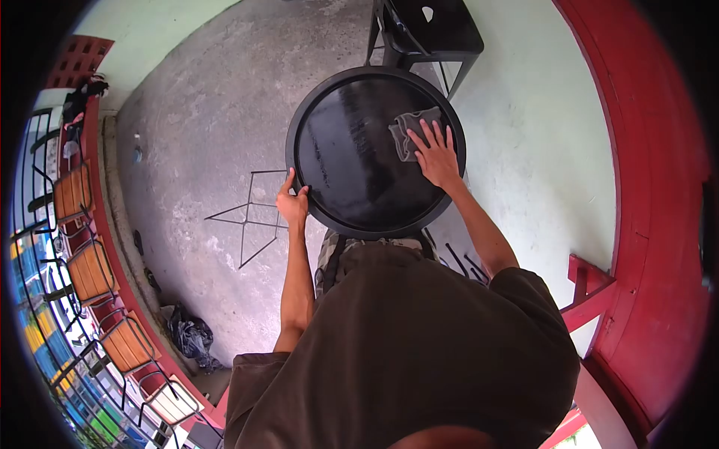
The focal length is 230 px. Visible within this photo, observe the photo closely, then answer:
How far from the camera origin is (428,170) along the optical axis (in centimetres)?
53.0

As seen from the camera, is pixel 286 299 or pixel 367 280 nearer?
pixel 367 280

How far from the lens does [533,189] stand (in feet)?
2.190

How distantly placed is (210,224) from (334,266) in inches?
56.09

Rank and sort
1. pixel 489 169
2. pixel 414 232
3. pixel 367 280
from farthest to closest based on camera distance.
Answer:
1. pixel 489 169
2. pixel 414 232
3. pixel 367 280

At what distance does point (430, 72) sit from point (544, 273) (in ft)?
4.112

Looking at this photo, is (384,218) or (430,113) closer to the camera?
(430,113)

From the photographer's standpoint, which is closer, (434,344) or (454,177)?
(434,344)

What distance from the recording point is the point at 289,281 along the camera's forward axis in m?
0.424

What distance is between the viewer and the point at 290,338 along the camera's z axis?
13.33 inches

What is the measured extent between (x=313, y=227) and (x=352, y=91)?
1359 millimetres

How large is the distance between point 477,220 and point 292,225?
1.295 feet

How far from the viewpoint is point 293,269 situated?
438 millimetres

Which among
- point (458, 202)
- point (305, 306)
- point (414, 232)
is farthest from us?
point (414, 232)

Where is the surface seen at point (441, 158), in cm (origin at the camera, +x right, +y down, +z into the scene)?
(18.5, -18.4, 51.9)

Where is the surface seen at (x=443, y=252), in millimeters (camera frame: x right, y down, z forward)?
(478, 117, 1338)

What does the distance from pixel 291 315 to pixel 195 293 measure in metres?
1.920

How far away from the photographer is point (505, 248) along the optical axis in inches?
14.56

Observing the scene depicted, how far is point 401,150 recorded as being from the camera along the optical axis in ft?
1.804

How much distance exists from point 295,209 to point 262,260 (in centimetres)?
117.1

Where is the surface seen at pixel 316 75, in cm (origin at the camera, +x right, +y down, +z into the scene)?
(-29.3, -96.0, 113.4)

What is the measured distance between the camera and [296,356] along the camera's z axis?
0.827 feet

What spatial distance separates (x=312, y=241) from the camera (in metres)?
1.417
